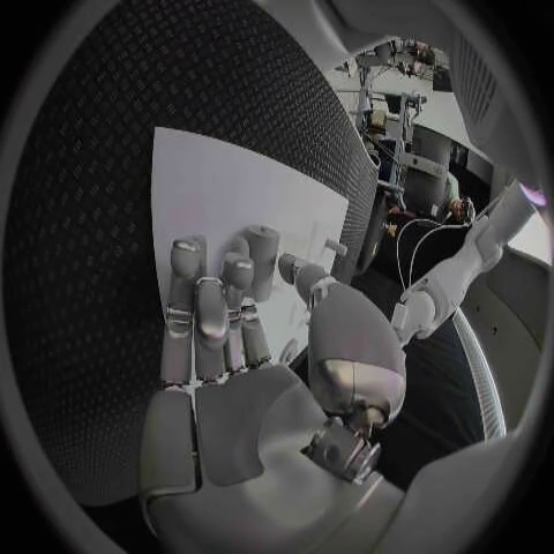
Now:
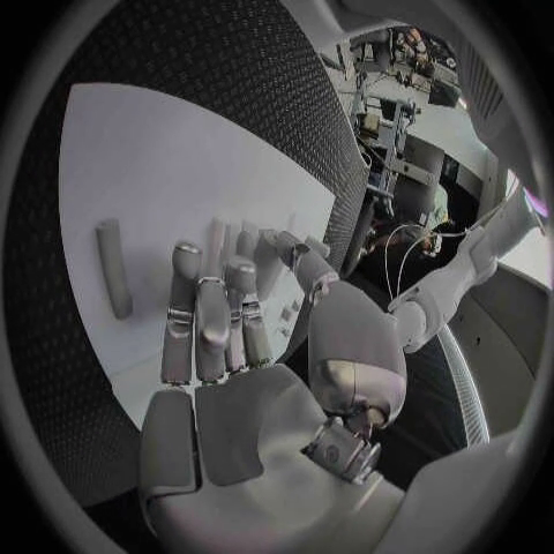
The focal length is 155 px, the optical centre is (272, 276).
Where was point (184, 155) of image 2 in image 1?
[234, 184]
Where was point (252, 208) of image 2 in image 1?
[281, 220]
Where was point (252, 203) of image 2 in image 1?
[281, 216]
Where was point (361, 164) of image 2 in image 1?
[370, 165]
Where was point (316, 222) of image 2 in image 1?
[332, 226]
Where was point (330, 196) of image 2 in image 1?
[342, 201]
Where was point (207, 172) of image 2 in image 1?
[250, 196]
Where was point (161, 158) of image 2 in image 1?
[218, 188]
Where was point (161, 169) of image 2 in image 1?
[218, 196]
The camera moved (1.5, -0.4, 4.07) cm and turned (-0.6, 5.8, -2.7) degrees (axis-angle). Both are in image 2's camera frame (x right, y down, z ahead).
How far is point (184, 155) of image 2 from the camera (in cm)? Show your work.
In image 1: (234, 184)
Lens distortion: too large to triangulate
Estimated depth ≈ 8.1 cm
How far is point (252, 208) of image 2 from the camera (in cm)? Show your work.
In image 1: (281, 220)
Lens distortion: too large to triangulate
Estimated depth ≈ 14.7 cm
